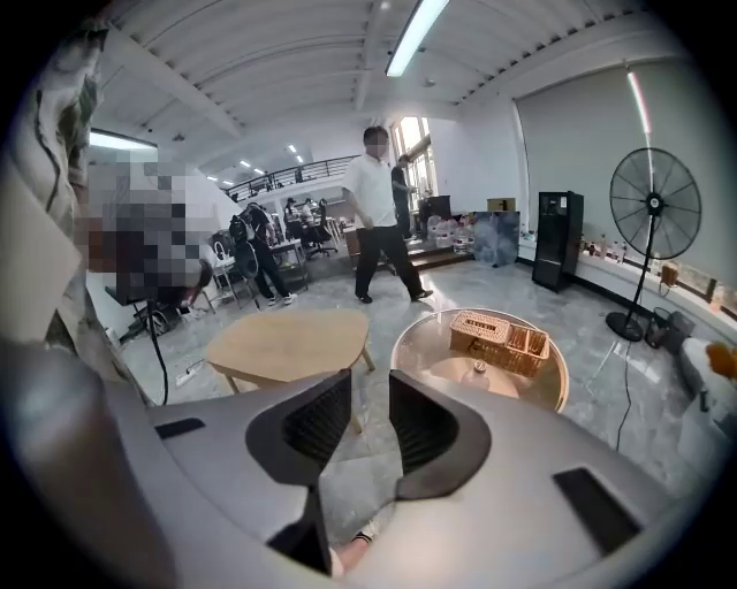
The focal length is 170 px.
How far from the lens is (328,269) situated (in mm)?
3333

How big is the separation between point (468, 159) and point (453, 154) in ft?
1.85

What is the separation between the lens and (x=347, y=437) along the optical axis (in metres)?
0.77

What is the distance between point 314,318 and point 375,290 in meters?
1.49

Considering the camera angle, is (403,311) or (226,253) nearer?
(403,311)

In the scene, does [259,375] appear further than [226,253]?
No

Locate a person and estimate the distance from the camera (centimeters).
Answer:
[379,220], 170.1 centimeters

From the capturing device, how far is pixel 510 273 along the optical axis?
2.18 meters

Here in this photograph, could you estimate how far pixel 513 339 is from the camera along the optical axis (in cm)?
52.0

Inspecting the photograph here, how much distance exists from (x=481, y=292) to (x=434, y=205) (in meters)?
2.59

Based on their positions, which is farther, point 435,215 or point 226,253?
point 435,215

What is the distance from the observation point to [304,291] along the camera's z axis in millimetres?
2885

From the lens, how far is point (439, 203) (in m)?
3.56

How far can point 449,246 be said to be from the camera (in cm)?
319.7

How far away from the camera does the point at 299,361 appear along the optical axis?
68.4cm

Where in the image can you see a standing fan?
(653,207)

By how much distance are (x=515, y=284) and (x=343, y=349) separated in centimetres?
230.2

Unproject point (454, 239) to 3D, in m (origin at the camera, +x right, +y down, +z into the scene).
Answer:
(1.633, -0.945, 3.096)

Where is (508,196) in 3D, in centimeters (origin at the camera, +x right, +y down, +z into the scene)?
(239.6, -160.2, 232.2)
